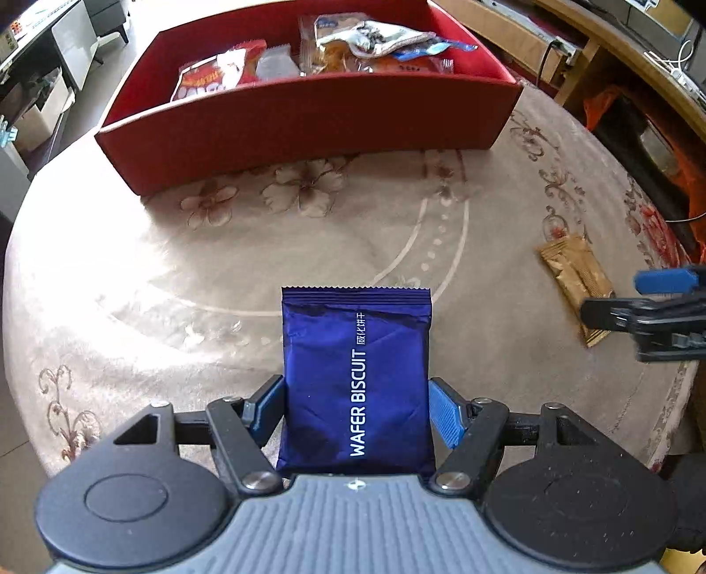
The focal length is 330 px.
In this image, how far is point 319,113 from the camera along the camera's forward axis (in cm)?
17.2

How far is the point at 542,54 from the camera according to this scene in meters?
0.306

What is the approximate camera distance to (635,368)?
0.181 meters

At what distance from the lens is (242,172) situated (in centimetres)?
20.6

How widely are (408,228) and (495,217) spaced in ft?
0.217

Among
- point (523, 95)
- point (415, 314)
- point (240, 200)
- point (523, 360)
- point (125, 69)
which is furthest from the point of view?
point (125, 69)

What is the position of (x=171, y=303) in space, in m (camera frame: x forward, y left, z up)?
(0.173, 0.108, 0.002)

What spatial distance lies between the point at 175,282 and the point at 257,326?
61mm

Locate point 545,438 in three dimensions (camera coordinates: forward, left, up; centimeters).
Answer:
(7.1, -5.0, -3.4)

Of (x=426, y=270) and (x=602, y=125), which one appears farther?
(x=602, y=125)

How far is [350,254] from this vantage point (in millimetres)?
191

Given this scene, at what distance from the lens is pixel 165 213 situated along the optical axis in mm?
192

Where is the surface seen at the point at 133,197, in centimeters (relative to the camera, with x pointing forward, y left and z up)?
(19.6, 16.7, 8.3)

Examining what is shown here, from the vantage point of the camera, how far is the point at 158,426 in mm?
76

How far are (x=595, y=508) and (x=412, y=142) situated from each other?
0.755 ft

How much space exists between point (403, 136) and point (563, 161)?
16.4 cm

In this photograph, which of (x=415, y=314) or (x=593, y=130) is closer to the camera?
(x=415, y=314)

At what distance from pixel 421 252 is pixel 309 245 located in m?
0.067

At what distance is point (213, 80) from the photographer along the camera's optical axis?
17.5cm

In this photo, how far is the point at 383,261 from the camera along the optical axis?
7.51 inches

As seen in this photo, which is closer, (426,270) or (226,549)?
(226,549)

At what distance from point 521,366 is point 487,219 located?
0.330 ft

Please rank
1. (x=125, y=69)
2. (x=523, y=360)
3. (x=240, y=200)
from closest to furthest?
(x=523, y=360) < (x=240, y=200) < (x=125, y=69)
